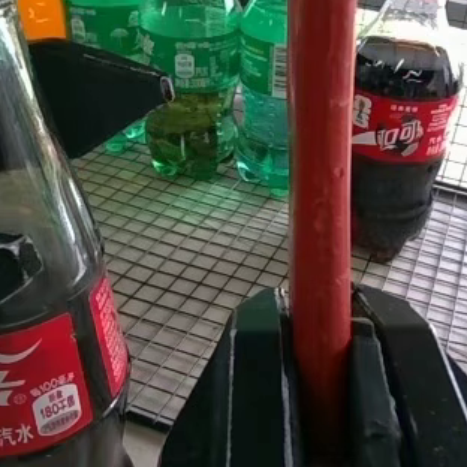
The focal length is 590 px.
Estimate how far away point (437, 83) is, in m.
0.269
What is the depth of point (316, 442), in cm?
7.2
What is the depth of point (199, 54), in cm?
33.2
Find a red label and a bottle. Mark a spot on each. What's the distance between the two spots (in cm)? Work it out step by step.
Red label: pixel (401, 132), depth ≈ 27.5 cm
Bottle: pixel (409, 75), depth ≈ 26.8 cm
Difference in the image plane ≈ 2.5 cm
Depth difference = 27.5 - 26.8 = 0.7 cm
Total distance = √(difference in the image plane² + depth difference²) = √(2.5² + 0.7²) = 2.6 cm
